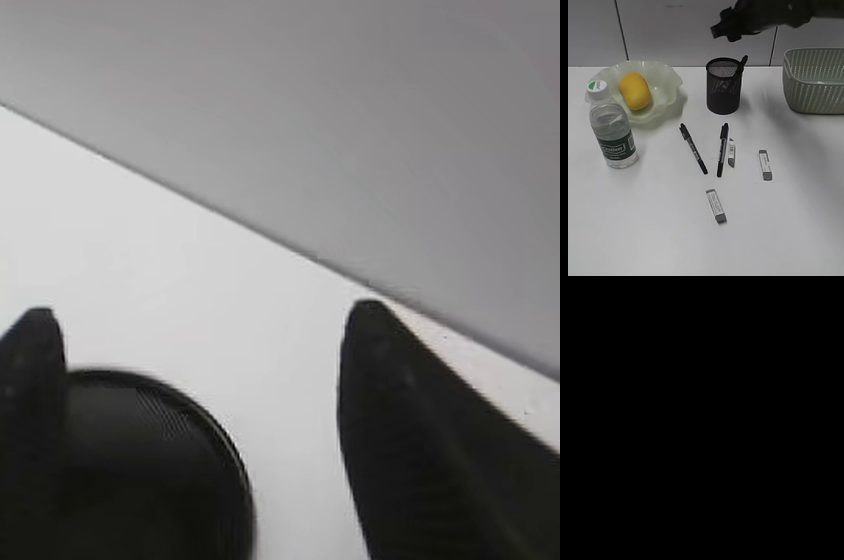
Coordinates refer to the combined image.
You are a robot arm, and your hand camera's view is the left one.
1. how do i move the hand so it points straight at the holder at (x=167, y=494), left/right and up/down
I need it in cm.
left 1.3 centimeters, down 12.7 centimeters
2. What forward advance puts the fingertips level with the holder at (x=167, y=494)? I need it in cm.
roughly 10.5 centimeters
